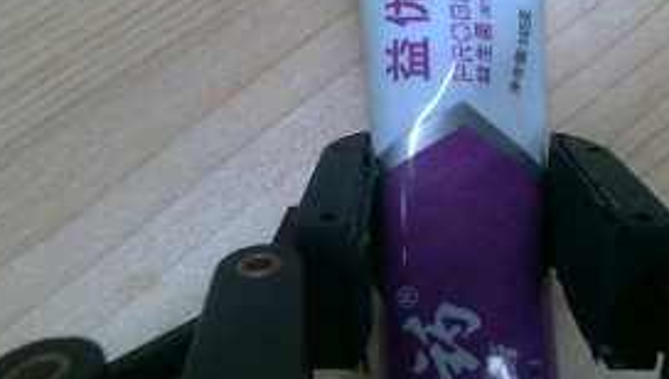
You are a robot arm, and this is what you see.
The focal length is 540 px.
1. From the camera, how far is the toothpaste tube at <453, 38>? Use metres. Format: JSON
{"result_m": 0.085}
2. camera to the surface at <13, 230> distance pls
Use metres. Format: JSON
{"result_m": 0.123}
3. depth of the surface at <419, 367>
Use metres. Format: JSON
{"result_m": 0.082}
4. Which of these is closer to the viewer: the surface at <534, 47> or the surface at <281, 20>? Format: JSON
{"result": "surface at <534, 47>"}
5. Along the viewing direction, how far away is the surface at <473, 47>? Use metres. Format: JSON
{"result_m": 0.085}
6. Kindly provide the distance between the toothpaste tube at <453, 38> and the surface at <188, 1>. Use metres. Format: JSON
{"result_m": 0.064}
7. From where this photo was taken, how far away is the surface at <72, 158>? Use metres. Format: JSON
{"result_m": 0.122}
